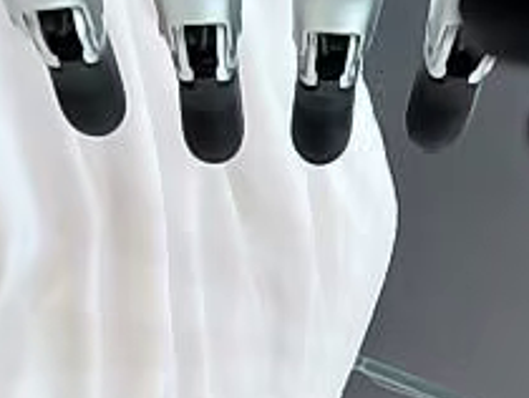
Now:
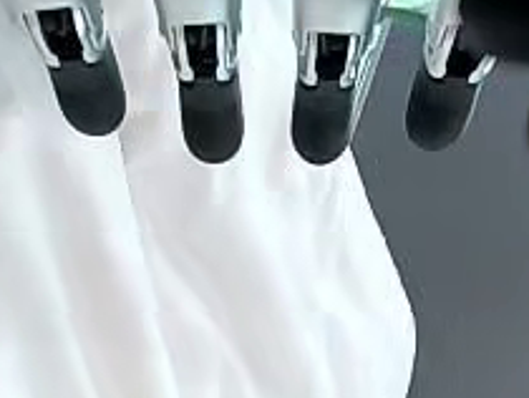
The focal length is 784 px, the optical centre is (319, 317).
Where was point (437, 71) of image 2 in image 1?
on the gripper
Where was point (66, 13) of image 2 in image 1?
on the gripper
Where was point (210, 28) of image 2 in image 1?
on the gripper
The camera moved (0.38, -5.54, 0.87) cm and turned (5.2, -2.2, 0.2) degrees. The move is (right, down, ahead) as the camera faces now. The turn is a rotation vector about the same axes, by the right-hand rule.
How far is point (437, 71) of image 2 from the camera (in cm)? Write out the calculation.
In image 1: it moves with the camera, so can't triangulate
Depth by eye ≈ 15.9 cm
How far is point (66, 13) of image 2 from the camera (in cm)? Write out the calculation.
In image 1: it moves with the camera, so can't triangulate
Depth by eye ≈ 13.2 cm
